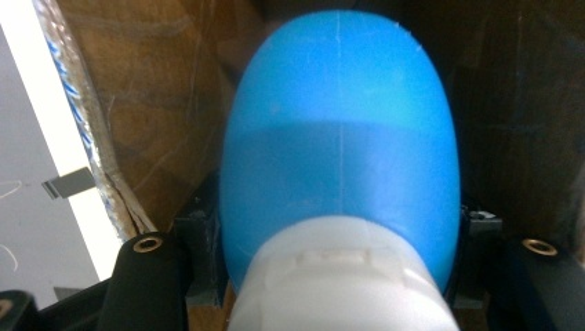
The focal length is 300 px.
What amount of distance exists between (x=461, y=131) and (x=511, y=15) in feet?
0.129

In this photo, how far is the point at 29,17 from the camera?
0.231 metres

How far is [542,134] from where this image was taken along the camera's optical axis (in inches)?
2.68

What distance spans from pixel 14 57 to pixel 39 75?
23 mm

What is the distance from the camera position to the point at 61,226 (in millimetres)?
327

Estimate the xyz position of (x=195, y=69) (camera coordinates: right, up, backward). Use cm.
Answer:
(-3.3, 3.2, -10.0)

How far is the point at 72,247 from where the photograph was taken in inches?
13.27

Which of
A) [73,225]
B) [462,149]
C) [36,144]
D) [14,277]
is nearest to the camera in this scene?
[462,149]

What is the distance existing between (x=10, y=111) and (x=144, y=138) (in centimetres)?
30.1

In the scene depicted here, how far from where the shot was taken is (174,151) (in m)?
0.088

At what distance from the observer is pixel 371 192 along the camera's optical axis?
0.066 metres

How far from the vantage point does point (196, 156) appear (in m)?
0.085

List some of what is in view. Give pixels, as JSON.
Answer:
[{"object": "white cap", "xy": [338, 283]}, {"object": "blue plastic bottle", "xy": [338, 159]}]

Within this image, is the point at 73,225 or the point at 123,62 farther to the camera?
the point at 73,225

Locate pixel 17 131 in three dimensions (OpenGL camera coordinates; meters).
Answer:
(-0.261, 0.032, -0.281)

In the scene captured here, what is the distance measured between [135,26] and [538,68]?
0.095 meters

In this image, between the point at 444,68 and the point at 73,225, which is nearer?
the point at 444,68

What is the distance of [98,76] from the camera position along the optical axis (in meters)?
0.060
